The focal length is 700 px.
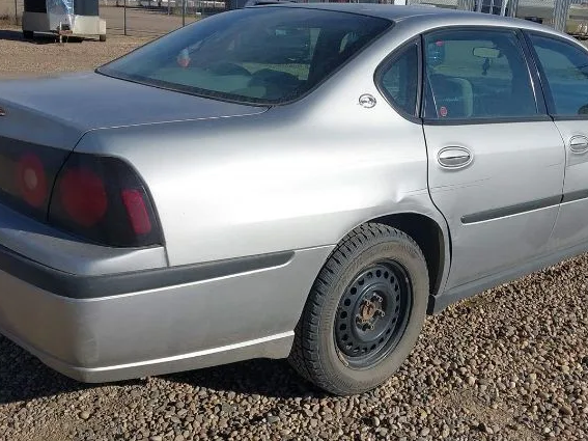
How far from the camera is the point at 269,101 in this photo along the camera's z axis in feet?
8.59

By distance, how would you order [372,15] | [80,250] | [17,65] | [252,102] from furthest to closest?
1. [17,65]
2. [372,15]
3. [252,102]
4. [80,250]

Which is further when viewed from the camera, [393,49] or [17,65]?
[17,65]

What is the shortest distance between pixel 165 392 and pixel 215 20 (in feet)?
6.10

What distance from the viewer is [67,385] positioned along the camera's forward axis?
2.87 meters

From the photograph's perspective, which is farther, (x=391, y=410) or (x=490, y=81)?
(x=490, y=81)

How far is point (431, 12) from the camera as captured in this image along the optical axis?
3215 millimetres

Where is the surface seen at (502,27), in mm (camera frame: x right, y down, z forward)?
(1035, -958, 3425)

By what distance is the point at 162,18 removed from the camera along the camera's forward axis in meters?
41.3

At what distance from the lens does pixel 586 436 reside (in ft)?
8.79

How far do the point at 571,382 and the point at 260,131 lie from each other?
5.88ft

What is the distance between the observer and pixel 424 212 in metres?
2.76

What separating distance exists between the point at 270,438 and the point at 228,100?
126cm

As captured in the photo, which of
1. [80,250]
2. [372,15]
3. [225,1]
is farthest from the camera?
[225,1]

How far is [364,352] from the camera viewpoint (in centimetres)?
289

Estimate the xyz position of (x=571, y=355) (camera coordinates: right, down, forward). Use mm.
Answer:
(1310, 635, 3295)

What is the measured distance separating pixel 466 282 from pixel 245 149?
1.38m

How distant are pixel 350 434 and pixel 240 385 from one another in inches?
20.8

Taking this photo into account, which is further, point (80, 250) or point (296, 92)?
point (296, 92)

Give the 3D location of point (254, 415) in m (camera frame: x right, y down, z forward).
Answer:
(-0.15, 0.74, 2.73)

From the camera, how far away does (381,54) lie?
9.18 feet

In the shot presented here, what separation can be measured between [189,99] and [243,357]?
0.98 m

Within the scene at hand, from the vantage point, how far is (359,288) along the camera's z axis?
8.95 feet
